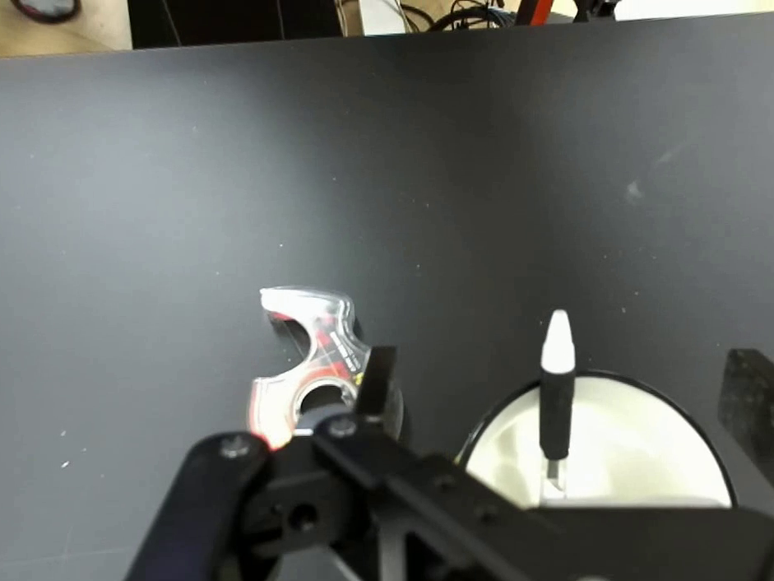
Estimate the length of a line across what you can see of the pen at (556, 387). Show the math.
Physical size ≈ 5.5 cm
Edge pixels: (551, 478), (561, 310)
Size in pixels = sqrt((561 - 551)^2 + (478 - 310)^2) = 168 px
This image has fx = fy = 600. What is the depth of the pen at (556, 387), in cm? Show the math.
Distance from the camera = focal length * physical size / size in pixels = 600 * 5.5 / 168 = 19.6 cm
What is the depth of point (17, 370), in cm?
26.1
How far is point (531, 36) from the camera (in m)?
0.37
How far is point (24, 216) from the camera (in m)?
0.28
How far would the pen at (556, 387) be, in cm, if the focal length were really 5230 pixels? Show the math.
Distance from the camera = focal length * physical size / size in pixels = 5230 * 5.5 / 168 = 171.2 cm
